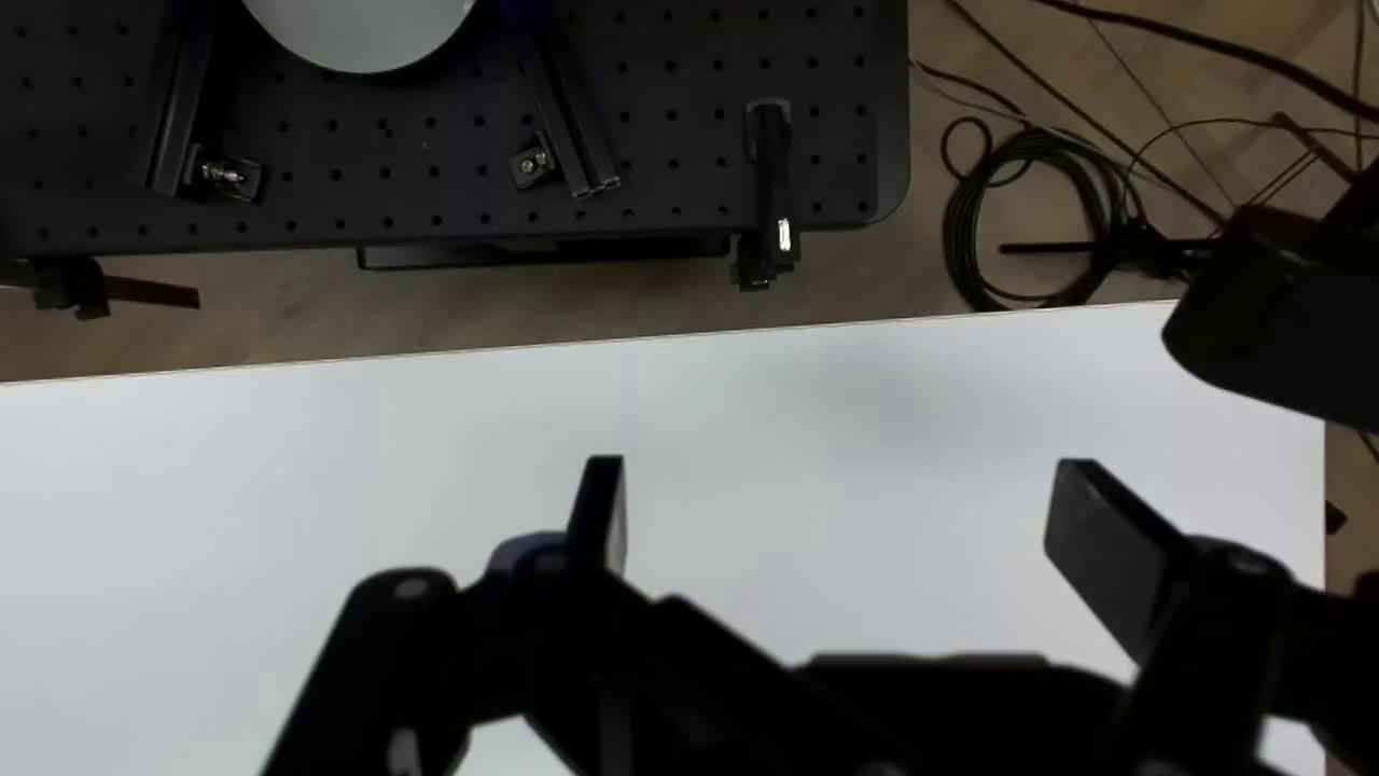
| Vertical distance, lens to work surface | 61 cm |
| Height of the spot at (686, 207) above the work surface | 9 cm |
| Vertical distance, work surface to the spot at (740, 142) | 10 cm |
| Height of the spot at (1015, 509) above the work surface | 0 cm |
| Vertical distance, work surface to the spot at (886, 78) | 10 cm |
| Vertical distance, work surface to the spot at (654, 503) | 0 cm |
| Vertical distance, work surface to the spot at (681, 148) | 10 cm |
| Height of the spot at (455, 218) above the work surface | 10 cm |
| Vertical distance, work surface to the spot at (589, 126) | 11 cm |
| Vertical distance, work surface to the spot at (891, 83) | 10 cm |
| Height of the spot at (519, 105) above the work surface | 10 cm |
